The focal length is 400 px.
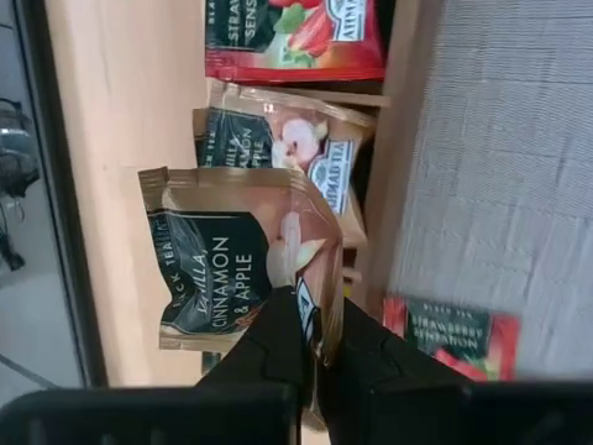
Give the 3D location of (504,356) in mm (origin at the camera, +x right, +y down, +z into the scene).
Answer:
(106, 69, 213)

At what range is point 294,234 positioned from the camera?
96mm

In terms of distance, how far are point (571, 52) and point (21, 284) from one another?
2.558m

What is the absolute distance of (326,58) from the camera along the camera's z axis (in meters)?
0.166

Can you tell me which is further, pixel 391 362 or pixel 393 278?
pixel 393 278

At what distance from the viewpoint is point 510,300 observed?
206mm

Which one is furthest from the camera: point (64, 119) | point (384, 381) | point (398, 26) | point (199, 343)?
point (64, 119)

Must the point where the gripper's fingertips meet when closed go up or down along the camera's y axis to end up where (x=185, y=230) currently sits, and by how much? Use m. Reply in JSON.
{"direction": "up", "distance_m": 0.018}

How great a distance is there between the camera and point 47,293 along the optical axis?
1980 mm

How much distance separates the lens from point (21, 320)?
7.169ft

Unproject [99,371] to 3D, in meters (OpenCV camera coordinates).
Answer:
(-0.200, 0.151, 0.387)

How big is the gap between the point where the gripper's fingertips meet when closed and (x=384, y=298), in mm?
134

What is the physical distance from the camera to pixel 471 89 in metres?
0.191

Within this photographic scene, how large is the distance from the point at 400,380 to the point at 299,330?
0.024 meters

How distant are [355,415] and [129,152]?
28.8 centimetres

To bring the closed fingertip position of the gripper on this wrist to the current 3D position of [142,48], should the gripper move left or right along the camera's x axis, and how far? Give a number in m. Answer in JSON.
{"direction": "left", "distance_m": 0.108}

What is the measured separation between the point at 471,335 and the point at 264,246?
161mm

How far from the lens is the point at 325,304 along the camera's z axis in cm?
8.5

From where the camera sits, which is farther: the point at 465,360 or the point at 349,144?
the point at 465,360

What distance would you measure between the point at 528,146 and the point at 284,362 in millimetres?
171

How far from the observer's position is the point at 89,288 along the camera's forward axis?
368mm

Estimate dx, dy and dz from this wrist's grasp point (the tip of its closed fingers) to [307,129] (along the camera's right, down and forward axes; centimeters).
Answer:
(0.3, -5.8, 5.4)

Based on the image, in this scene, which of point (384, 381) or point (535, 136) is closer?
point (384, 381)

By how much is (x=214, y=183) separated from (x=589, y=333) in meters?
0.191

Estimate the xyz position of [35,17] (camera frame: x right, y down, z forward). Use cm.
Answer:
(-21.0, -16.5, 30.4)

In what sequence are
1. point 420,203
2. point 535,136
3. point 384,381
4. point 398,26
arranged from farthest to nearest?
point 420,203
point 535,136
point 398,26
point 384,381

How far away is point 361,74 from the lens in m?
0.166
